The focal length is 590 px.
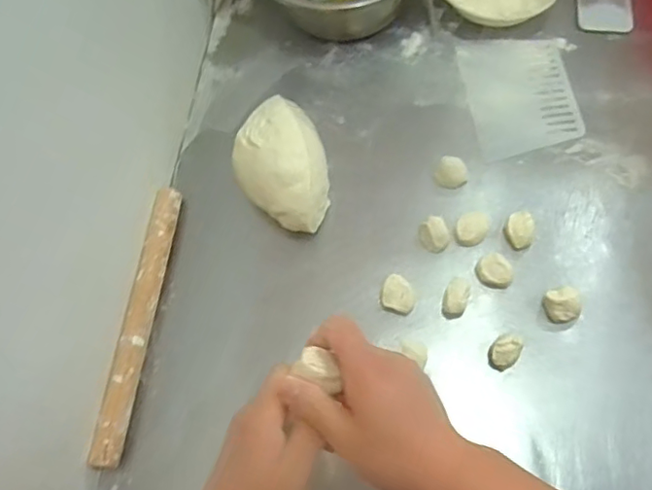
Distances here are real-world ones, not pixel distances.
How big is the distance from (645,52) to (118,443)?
68.6 cm

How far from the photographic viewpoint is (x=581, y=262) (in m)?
0.56

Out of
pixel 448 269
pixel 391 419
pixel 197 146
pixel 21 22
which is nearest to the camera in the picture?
pixel 391 419

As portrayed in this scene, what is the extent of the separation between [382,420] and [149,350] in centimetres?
31.2

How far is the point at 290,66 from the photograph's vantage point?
70.7 cm

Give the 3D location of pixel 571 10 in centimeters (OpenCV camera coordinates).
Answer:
(29.8, -28.3, 68.4)

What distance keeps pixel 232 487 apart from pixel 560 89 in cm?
53.1

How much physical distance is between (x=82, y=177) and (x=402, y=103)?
34.1 centimetres

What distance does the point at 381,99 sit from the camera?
66.3cm

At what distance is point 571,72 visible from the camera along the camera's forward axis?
64.6 cm

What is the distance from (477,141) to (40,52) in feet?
1.35

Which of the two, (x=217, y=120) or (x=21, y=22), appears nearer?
(x=21, y=22)

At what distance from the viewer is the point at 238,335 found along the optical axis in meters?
0.57

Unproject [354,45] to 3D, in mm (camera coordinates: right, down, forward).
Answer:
(36, -239, 700)

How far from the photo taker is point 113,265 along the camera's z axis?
1.863 ft

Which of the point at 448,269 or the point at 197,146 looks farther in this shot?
the point at 197,146

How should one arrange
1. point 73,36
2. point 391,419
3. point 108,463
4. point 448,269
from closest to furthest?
point 391,419 < point 73,36 < point 108,463 < point 448,269

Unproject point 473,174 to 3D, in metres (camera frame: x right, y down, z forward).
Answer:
(0.157, -0.074, 0.607)

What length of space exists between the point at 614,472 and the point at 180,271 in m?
0.45

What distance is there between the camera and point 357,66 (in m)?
0.69

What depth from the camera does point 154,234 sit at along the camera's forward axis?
23.50 inches

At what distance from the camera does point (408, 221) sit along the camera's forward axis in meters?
0.59
